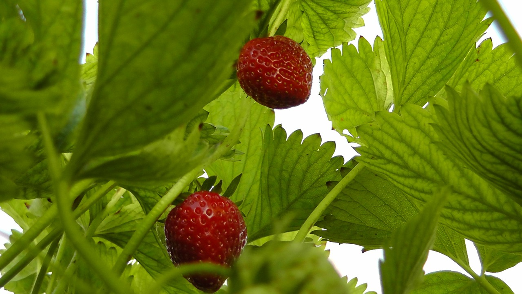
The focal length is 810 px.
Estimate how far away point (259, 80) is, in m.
0.29
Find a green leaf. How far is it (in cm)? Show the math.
Location: (379, 217)
Edges: (331, 204), (464, 242)
Size in the image = √((464 - 331)² + (242 - 204)²) = 138 px
True size ≈ 5.1 cm
Distance from the camera = focal length · true size / size in the image = 810 · 5.1 / 138 = 29.9 cm
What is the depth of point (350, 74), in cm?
33.0
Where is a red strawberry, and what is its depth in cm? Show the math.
Location: (205, 234)
Edges: (205, 191), (205, 291)
Size in the image = 291 - 191 = 100 px
True size ≈ 3.3 cm
Distance from the camera = focal length · true size / size in the image = 810 · 3.3 / 100 = 26.7 cm
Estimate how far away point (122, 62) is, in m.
0.18
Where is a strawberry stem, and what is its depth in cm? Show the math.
Location: (178, 190)
Edges: (113, 269), (252, 102)
Size in the image = √((252 - 113)² + (269 - 102)²) = 217 px
True size ≈ 6.2 cm
Distance from the camera = focal length · true size / size in the image = 810 · 6.2 / 217 = 23.1 cm
